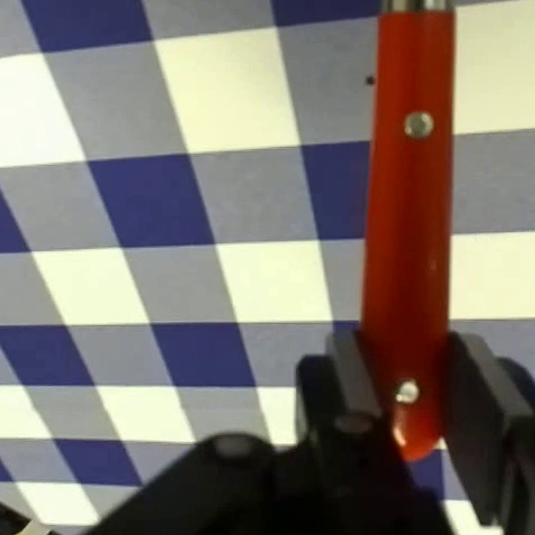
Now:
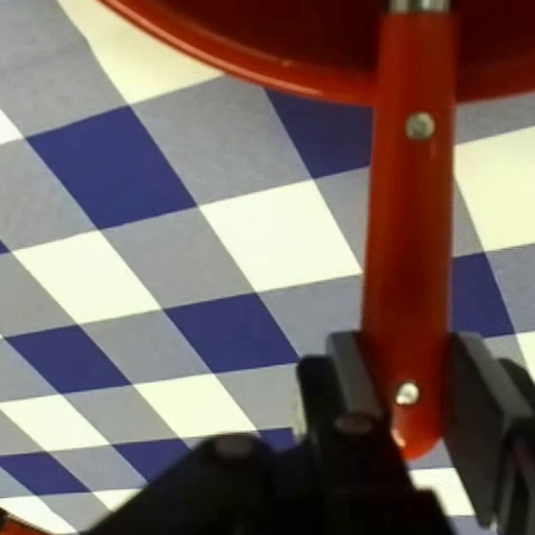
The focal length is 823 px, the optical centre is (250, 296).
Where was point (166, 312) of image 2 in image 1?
[89, 166]
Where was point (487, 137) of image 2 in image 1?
hidden
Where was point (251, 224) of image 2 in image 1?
[202, 72]
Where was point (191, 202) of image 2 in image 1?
[149, 34]
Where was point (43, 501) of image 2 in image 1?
out of view
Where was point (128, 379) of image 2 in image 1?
[28, 245]
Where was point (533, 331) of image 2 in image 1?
hidden
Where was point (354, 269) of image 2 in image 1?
[292, 140]
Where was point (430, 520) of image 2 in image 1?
on the gripper
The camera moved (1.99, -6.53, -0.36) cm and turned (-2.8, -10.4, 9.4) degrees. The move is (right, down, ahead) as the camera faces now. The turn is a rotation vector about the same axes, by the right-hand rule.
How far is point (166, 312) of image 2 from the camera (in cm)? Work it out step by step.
In image 1: (89, 166)
Lens distortion: small
Corrected for the turn = (89, 166) rotated by (2.8, 10.4, -9.4) degrees = (217, 143)
Disparity in y = 143 − 312 = -169 px
Pixels from centre = 143 − 296 = -153 px
Depth = (focal length × move down − pixels from centre × move ahead) ÷ disparity = (823 × (-6.53) − (-153) × (-0.36)) ÷ (-169) = (-5374.19 − 55.08) ÷ (-169) = -5429.27 ÷ (-169) = 32.1 cm
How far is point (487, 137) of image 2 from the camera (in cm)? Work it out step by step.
In image 1: hidden, so can't triangulate
Estimated depth ≈ 23.2 cm
